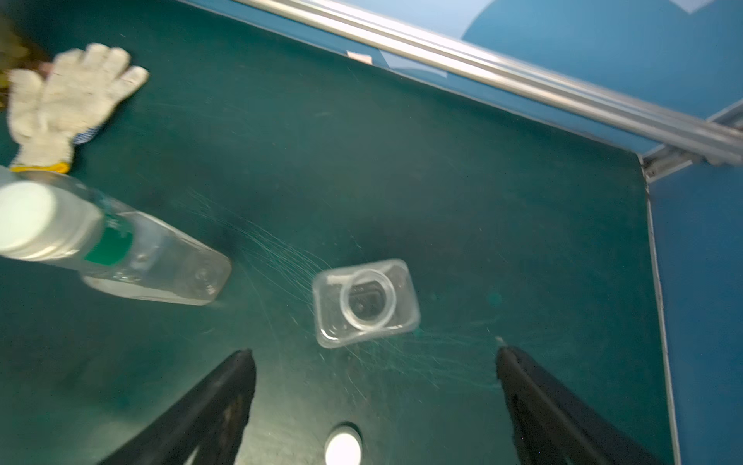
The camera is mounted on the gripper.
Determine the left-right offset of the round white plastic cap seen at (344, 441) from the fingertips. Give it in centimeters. 3.1 centimeters left
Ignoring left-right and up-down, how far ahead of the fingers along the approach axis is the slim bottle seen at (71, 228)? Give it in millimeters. 73 millimeters
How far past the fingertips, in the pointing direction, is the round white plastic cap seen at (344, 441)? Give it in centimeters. 8.8 centimeters
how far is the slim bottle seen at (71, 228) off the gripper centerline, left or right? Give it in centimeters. 18.3 centimeters left
